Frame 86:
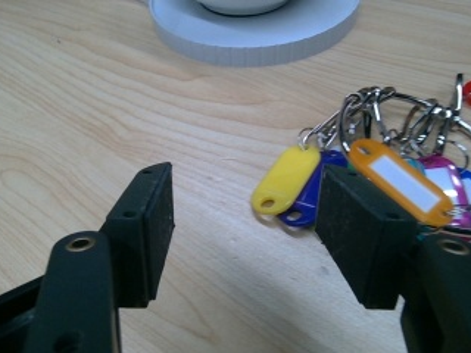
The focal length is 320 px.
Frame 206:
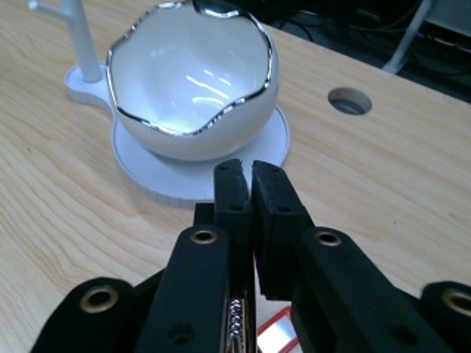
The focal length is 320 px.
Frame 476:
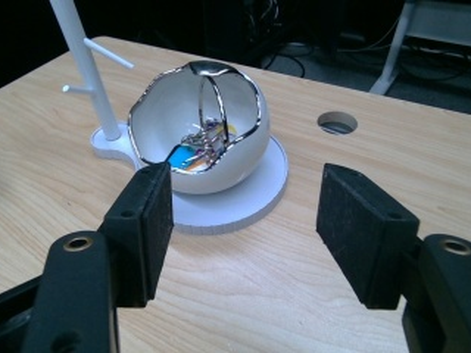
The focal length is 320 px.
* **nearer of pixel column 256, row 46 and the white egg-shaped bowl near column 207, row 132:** The white egg-shaped bowl near column 207, row 132
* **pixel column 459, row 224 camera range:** 0.304 metres
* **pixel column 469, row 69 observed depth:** 1.651 metres
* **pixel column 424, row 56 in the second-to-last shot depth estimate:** 1.643 metres
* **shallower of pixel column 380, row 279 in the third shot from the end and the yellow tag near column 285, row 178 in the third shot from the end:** Pixel column 380, row 279 in the third shot from the end
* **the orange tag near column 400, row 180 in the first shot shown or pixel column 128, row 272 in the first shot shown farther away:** The orange tag near column 400, row 180 in the first shot shown
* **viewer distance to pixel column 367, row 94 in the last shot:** 0.458 metres
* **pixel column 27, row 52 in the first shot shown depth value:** 0.252 metres
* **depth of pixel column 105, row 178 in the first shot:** 0.172 metres
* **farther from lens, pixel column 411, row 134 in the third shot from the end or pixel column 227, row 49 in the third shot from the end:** Pixel column 227, row 49 in the third shot from the end
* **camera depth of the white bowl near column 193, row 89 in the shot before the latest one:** 0.302 metres
